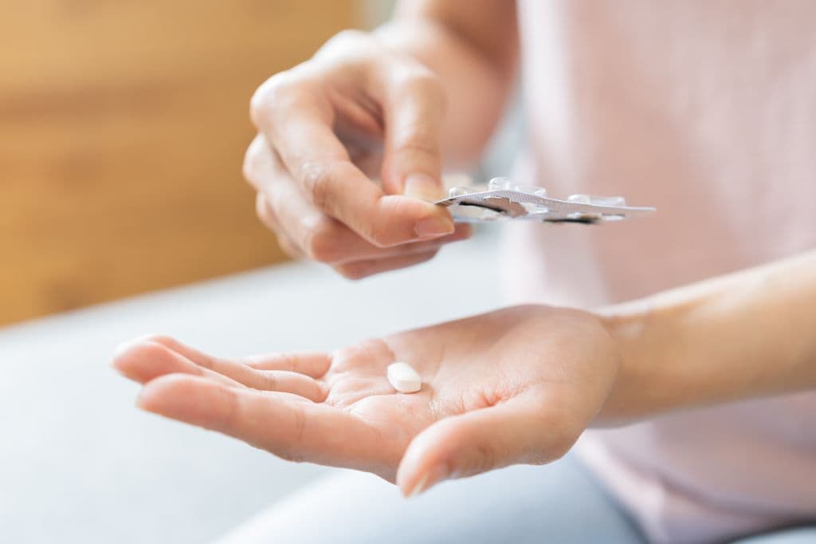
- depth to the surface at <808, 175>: 48.8 centimeters
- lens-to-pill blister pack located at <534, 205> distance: 40.2 centimeters
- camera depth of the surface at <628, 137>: 53.5 centimeters
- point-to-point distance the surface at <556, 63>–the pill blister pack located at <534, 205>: 16.6 centimeters
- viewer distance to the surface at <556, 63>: 55.0 centimeters
